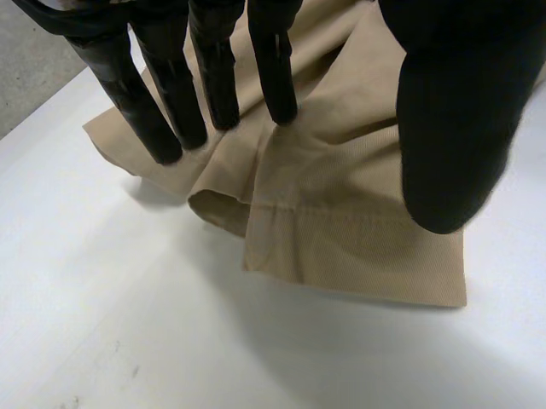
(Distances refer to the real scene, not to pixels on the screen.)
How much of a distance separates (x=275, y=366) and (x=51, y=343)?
0.145 meters

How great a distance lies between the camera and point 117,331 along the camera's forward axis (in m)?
0.197

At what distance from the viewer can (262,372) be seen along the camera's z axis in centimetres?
15.9

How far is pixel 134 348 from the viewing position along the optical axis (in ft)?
0.616

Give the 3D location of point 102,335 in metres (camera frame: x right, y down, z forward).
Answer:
(-0.102, 0.076, 0.198)

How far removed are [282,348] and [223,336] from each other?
0.034 metres

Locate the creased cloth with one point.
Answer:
[341,222]

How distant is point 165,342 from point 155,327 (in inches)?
0.48

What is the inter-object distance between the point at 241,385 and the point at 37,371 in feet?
0.430

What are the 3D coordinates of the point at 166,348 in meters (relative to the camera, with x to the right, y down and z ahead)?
(-0.058, 0.077, 0.181)

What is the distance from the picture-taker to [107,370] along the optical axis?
18.5 cm

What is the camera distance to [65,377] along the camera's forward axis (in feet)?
0.622

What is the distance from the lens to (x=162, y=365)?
6.94 inches

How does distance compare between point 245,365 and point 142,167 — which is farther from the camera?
point 142,167

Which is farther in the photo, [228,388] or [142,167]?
[142,167]

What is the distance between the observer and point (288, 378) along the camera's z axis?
0.153m

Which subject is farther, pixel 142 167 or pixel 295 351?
pixel 142 167

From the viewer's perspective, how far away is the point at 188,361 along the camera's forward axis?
0.173m
